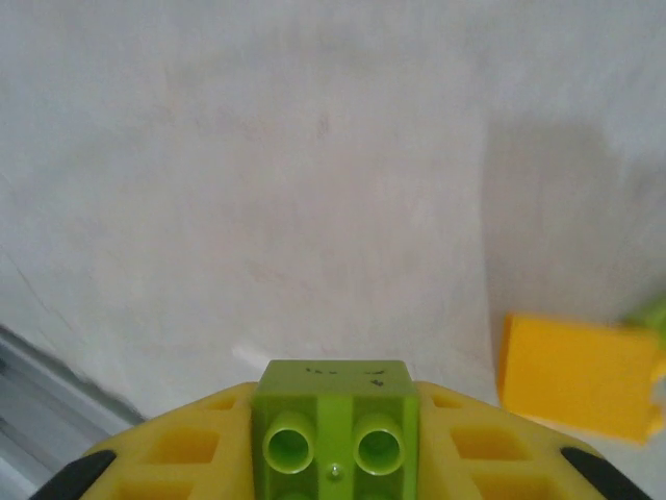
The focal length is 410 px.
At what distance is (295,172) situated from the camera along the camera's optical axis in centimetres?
19.2

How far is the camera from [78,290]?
231mm

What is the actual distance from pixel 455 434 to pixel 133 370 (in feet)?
0.64

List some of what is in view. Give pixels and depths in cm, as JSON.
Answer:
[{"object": "lime-green studded plastic brick", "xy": [335, 422], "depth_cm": 7.4}]

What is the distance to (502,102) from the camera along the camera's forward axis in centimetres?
16.4

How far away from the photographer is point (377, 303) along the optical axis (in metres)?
0.17

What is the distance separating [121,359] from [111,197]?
9.0 centimetres

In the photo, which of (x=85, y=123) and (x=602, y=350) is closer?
(x=602, y=350)

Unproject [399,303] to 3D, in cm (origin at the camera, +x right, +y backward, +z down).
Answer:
(3.0, -17.1, 2.2)

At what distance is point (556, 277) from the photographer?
0.500 feet

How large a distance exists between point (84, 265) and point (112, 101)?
9.6 centimetres

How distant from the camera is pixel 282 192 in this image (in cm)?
19.3

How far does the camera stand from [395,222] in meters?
0.17

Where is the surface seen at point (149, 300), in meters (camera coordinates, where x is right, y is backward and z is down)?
(-0.094, -0.214, 0.026)

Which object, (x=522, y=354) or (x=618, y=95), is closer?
(x=522, y=354)

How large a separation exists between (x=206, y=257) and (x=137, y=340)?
60 millimetres

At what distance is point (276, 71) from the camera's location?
20.0 cm

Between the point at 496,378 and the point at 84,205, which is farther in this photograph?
the point at 84,205
